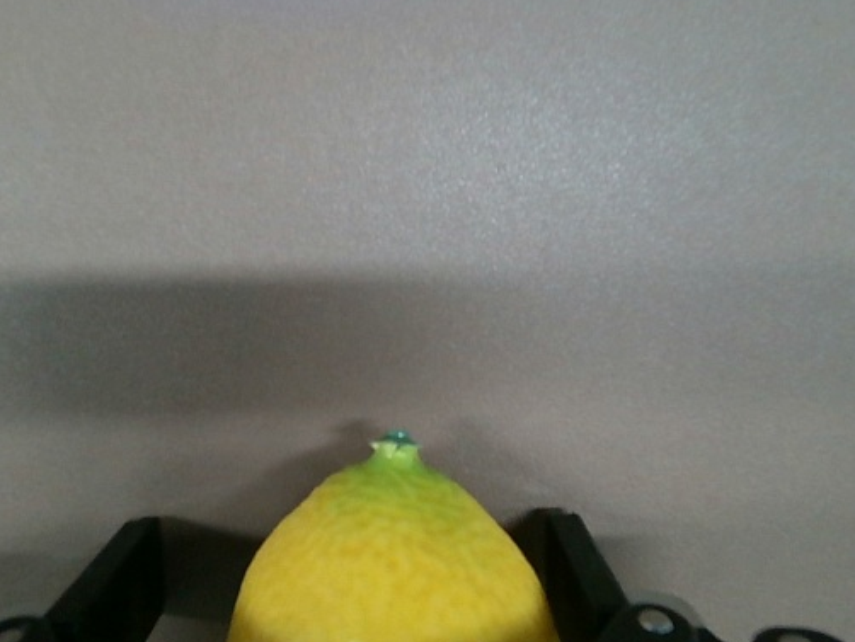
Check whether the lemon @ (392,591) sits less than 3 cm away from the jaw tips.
no
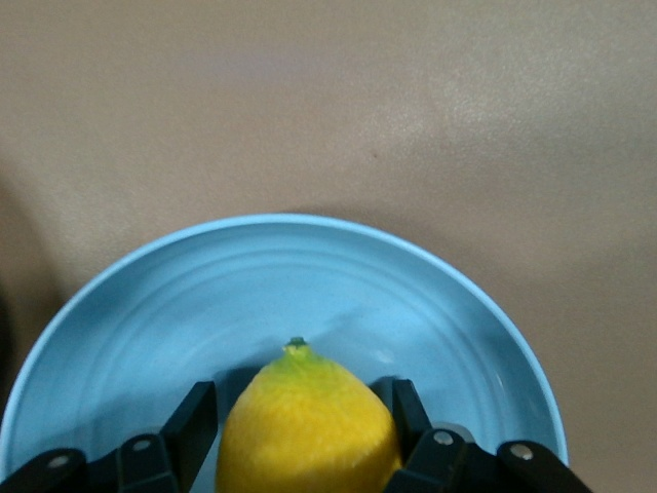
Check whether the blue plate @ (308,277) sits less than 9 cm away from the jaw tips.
yes
